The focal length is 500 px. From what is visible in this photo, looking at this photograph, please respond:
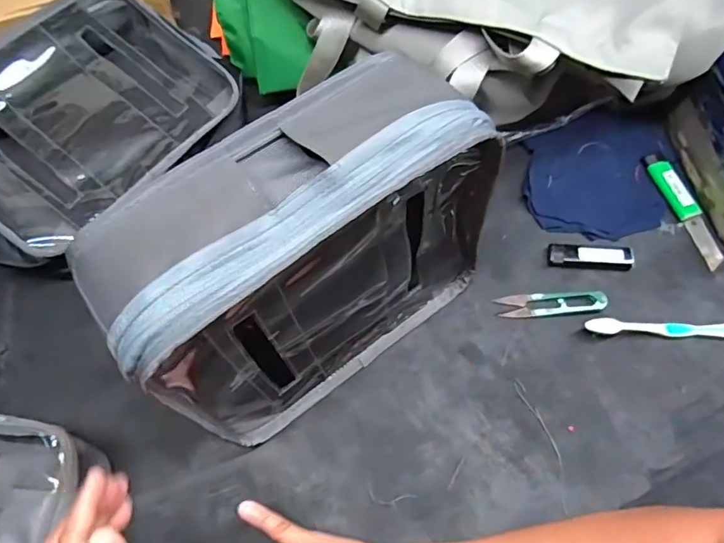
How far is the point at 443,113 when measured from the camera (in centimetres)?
30.4

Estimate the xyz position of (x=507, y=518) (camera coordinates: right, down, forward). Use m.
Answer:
(0.117, 0.200, 0.394)

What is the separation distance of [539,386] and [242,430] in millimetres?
264

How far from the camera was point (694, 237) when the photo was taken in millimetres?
498

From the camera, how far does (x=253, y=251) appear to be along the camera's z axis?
276 millimetres

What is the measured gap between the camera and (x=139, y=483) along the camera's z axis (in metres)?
0.43

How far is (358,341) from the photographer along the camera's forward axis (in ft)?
1.49

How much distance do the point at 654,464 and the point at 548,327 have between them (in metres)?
0.14

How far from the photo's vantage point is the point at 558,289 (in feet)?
1.57

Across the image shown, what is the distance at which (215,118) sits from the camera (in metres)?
0.53

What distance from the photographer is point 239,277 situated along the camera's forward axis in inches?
10.63

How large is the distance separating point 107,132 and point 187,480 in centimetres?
35.0

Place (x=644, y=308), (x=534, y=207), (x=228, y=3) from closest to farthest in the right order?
(x=644, y=308) → (x=534, y=207) → (x=228, y=3)

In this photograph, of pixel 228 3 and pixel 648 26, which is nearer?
pixel 648 26

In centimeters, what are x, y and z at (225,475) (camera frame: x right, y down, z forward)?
(-11.8, 17.6, 43.0)

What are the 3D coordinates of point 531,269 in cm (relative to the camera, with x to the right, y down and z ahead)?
(16.7, -0.1, 49.1)

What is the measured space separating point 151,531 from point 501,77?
1.644 feet

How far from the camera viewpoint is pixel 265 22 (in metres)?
0.55

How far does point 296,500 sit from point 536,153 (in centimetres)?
42.2

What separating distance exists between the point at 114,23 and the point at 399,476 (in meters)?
0.57

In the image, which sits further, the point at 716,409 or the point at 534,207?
the point at 534,207

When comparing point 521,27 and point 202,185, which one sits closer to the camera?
point 202,185

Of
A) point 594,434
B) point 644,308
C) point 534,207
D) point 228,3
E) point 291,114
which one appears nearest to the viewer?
point 291,114
